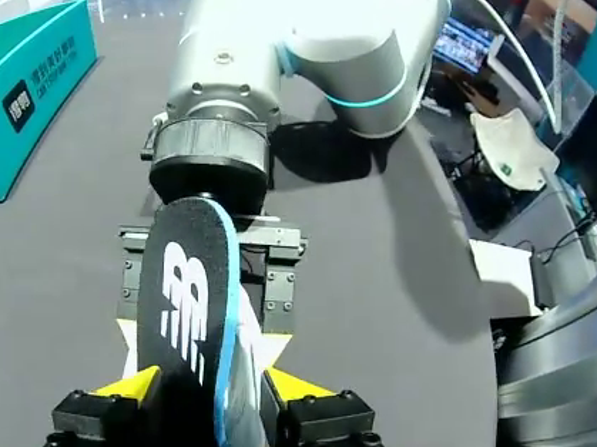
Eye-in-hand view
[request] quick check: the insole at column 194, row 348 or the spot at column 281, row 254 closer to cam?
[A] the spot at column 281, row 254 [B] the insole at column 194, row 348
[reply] [B] the insole at column 194, row 348
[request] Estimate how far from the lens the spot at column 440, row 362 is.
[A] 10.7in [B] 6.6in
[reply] [A] 10.7in
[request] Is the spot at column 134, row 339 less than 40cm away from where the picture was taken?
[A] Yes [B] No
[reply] [A] Yes
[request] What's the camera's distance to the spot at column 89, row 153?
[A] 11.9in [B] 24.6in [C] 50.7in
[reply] [A] 11.9in
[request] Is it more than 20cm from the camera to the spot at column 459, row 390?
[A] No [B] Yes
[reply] [B] Yes
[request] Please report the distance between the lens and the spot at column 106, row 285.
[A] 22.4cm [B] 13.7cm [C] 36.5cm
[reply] [A] 22.4cm
